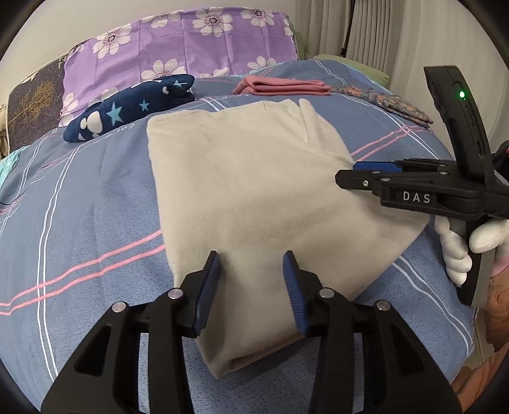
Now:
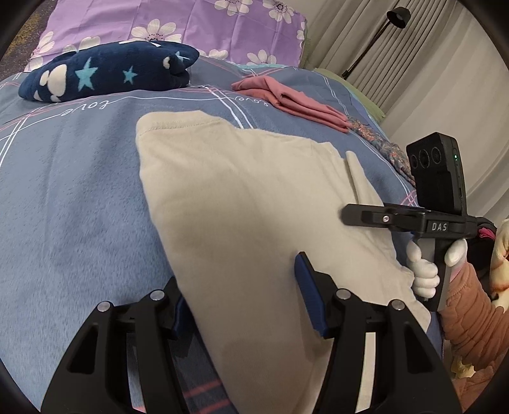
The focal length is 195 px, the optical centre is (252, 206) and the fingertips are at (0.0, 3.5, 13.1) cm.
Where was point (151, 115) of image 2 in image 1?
[152, 118]
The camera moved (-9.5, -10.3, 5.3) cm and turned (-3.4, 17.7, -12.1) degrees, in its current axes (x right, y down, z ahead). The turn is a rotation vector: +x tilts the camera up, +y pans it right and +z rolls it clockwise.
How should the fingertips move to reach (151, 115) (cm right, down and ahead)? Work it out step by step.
Match in image 1: (152, 118)
Lens distortion: too large to triangulate
Estimated depth ~ 13.0 cm
Right of the camera ~ -8.1 cm
Down from the camera ~ -7.3 cm
Offset = (right, down, depth) - fingertips = (-8.1, -7.3, 13.0) - (0.0, 3.5, 13.1) = (-8.1, -10.8, -0.1) cm
Is that point where the fingertips would close? no
